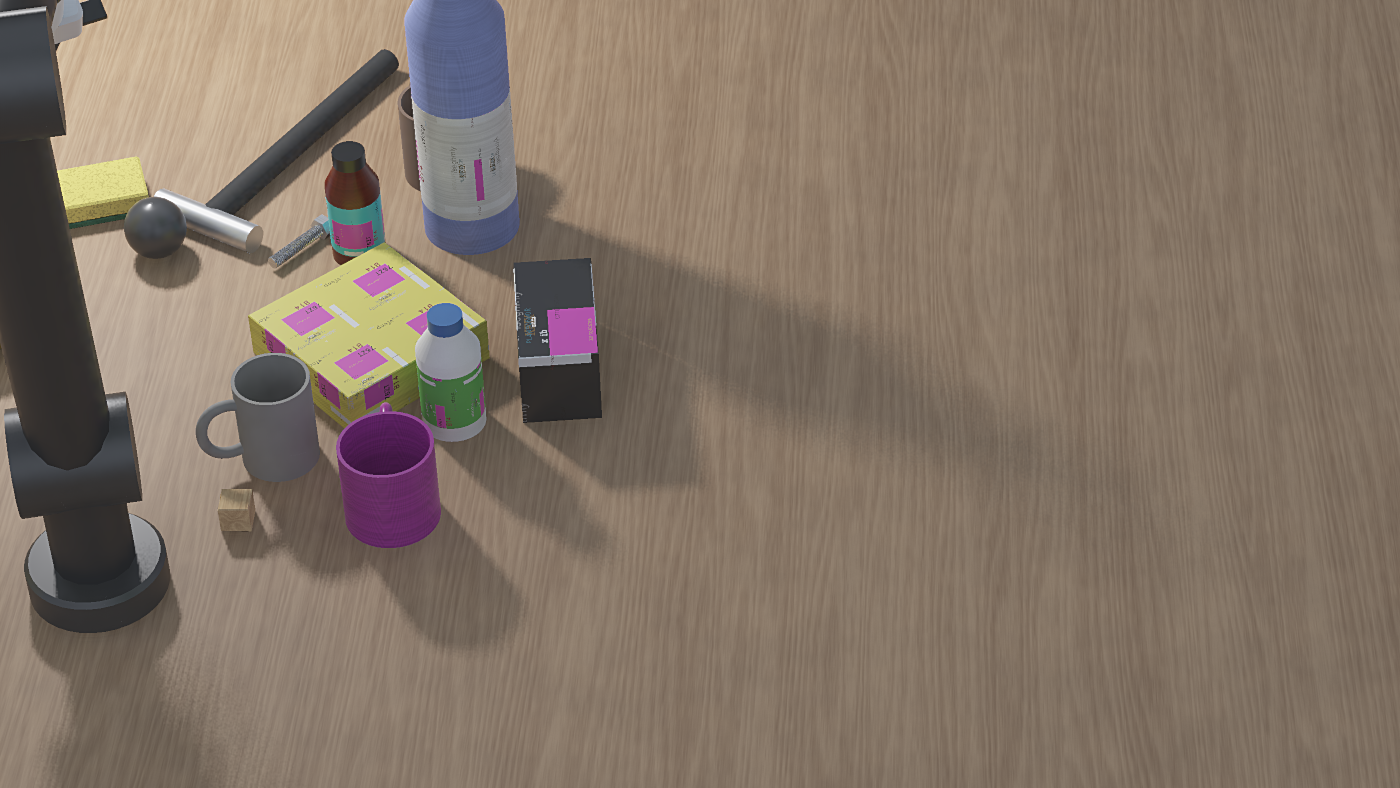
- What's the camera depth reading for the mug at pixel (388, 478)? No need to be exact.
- 2.6 meters
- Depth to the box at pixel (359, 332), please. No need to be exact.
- 2.8 meters
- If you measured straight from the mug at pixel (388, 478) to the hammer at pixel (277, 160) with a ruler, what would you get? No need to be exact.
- 0.5 meters
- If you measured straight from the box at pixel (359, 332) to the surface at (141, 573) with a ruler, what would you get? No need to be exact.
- 0.3 meters
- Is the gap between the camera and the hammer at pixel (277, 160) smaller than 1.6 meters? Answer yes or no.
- no
